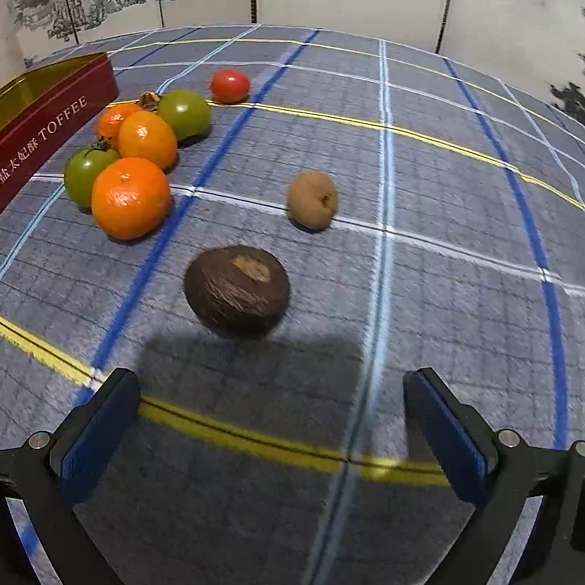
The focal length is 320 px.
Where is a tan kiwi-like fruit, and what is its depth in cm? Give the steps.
Pixel: (311, 193)
Endpoints: (300, 224), (325, 174)
Apparent size = sqrt((325 - 300)^2 + (224 - 174)^2) = 56 px
Actual size: about 2.6 cm
Distance from the camera = focal length * actual size / apparent size = 320 * 2.6 / 56 = 14.9 cm
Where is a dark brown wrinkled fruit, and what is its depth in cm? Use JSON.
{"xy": [237, 289], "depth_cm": 10.5}
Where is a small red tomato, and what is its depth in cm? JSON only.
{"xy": [231, 86], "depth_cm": 21.3}
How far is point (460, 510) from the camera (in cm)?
8.1
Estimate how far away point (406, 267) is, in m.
0.141
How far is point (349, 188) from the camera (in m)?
0.171
